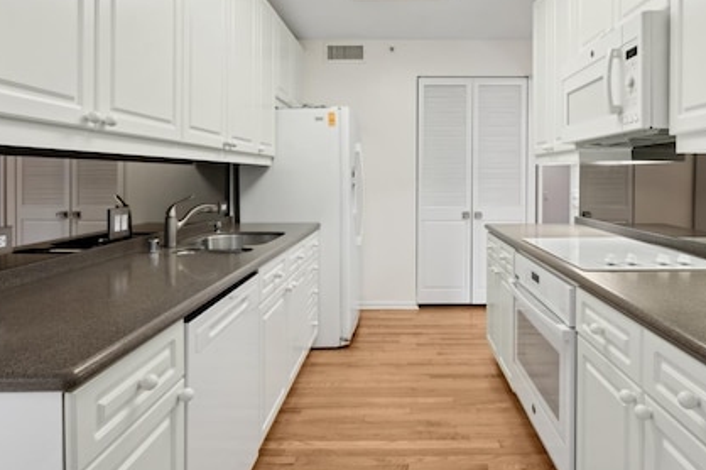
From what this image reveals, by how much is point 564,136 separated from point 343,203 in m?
1.69

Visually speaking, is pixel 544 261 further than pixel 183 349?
Yes

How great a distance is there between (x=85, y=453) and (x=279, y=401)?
166 centimetres

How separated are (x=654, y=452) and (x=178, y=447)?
3.96ft

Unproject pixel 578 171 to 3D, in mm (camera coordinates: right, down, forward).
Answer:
(1471, -412, 3077)

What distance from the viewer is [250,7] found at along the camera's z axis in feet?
9.51

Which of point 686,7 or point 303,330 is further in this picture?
point 303,330

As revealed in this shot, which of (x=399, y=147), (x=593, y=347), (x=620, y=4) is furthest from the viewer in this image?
(x=399, y=147)

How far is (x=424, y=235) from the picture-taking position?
15.3 ft

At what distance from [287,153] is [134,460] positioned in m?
2.70

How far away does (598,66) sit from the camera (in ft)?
6.63

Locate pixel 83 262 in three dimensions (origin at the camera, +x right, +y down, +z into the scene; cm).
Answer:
(-99, 9, 201)

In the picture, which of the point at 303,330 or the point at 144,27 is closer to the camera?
the point at 144,27

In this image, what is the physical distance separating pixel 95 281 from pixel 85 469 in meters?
0.85

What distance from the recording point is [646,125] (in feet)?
5.47

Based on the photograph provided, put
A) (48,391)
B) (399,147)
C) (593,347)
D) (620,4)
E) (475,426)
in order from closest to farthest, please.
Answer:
1. (48,391)
2. (593,347)
3. (620,4)
4. (475,426)
5. (399,147)

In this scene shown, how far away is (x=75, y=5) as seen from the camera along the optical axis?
1.37 meters

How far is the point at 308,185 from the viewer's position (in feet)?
12.1

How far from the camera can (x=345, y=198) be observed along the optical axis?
368 cm

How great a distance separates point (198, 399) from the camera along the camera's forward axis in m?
1.57

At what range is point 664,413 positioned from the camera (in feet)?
3.75

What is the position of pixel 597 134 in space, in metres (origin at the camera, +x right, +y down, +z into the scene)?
(1.10, -0.45, 2.11)

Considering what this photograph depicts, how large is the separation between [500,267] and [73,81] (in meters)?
2.32
